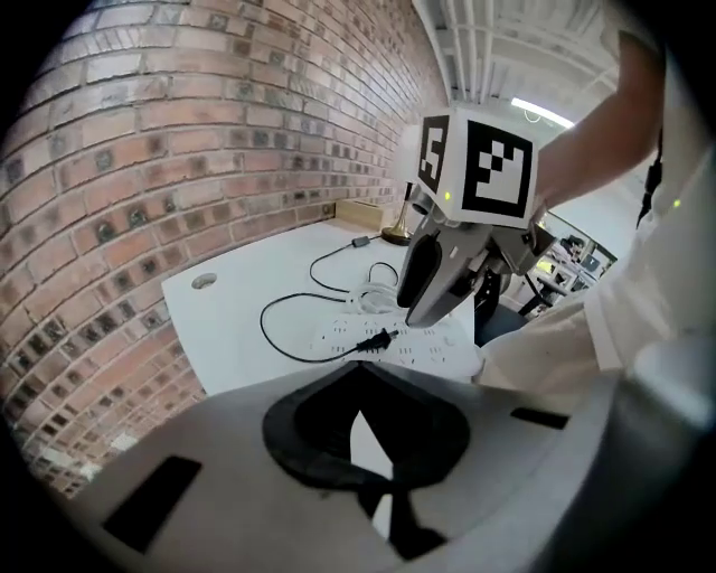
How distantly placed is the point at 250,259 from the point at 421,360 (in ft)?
1.411

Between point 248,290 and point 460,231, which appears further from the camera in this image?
point 248,290

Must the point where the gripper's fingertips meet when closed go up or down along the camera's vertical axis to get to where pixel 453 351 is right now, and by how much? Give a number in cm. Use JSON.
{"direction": "down", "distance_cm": 5.6}

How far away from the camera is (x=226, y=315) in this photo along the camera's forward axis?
235mm

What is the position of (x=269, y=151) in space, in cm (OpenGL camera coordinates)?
(-24.8, 35.6, -36.4)

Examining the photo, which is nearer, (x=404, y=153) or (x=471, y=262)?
(x=471, y=262)

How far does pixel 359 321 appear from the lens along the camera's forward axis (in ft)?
0.856

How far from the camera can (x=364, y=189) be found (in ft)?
2.843

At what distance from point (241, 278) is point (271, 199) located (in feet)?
0.893

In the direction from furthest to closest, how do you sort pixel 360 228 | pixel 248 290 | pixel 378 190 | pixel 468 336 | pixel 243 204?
pixel 378 190
pixel 360 228
pixel 243 204
pixel 248 290
pixel 468 336

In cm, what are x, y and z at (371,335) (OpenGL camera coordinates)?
(1.8, -8.0, -24.2)

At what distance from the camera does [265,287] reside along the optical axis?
0.308 m

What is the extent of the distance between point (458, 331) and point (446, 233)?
0.678 ft

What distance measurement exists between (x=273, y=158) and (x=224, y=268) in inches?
12.97

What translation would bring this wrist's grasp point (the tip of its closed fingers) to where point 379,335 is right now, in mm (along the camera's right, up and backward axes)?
(22, -25, -128)

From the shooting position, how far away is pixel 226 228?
0.365 meters

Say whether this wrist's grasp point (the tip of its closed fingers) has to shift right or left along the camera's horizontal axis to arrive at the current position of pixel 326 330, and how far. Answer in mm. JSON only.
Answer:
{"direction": "left", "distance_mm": 58}

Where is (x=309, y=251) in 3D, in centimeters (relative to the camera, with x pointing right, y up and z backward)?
(-13.7, 8.2, -44.9)

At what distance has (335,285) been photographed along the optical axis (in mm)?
342

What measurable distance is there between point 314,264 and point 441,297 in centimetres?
32.0

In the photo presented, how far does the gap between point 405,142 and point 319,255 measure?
42.4cm

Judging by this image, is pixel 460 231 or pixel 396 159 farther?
pixel 396 159

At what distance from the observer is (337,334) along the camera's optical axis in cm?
24.0

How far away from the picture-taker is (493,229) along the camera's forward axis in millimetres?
91

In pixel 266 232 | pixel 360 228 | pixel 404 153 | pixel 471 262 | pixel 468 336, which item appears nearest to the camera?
pixel 471 262

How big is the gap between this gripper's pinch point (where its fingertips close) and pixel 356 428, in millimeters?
110

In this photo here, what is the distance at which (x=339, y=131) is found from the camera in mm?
529
